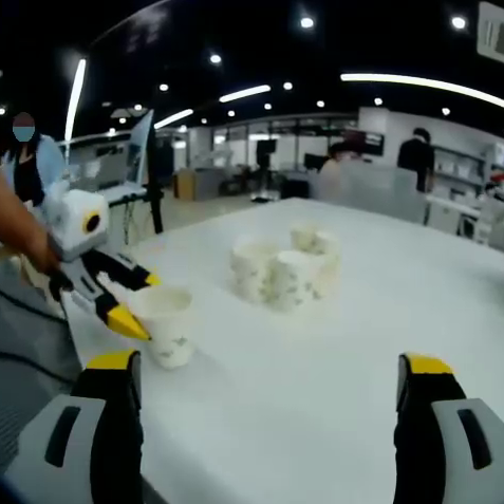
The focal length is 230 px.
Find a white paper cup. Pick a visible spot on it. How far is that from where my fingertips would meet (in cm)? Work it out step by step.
Where the fingertips would meet: at (284, 348), depth ≈ 12.8 cm
White paper cup: at (294, 269), depth ≈ 30.9 cm
Ahead = object depth - fingertip depth = 30.9 - 12.8 = 18.1 cm
Right of the fingertips ≈ 2.8 cm
Down from the fingertips ≈ -3.8 cm
Straight-line distance = √(ahead² + right² + down²) = √(18.1² + 2.8² + (-3.8)²) = 18.7 cm
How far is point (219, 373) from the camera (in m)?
0.230
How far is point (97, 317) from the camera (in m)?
0.291
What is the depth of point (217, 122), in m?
4.999
